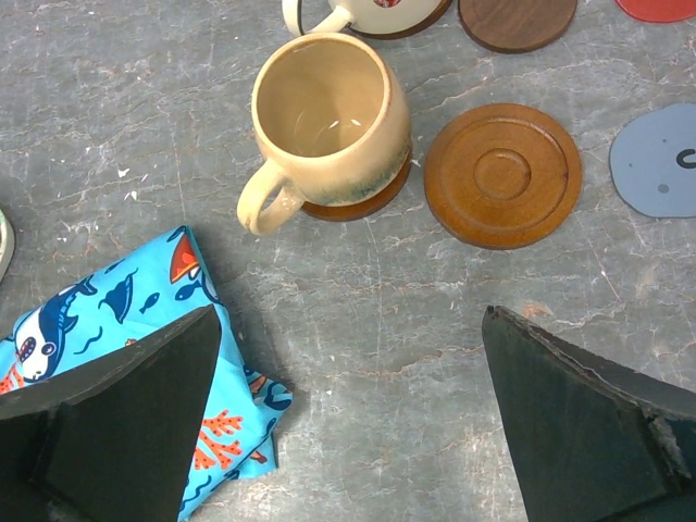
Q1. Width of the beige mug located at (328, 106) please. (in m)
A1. 0.10 meters

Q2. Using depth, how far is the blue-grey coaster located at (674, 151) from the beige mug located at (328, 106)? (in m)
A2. 0.24 meters

